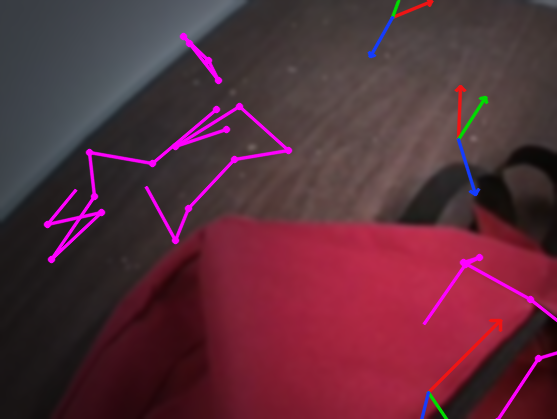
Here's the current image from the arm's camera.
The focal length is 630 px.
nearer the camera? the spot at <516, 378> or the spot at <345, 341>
Should be the spot at <345, 341>.
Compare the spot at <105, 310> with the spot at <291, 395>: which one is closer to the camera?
The spot at <291, 395> is nearer the lens.
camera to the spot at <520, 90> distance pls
Around 50.1 centimeters.
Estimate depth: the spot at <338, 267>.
That's 24.3 centimeters.
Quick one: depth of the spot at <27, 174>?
Looks like 53.6 centimeters.
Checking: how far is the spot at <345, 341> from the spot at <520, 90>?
approx 38.8 centimeters
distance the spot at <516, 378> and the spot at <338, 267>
I get 8.3 centimeters.
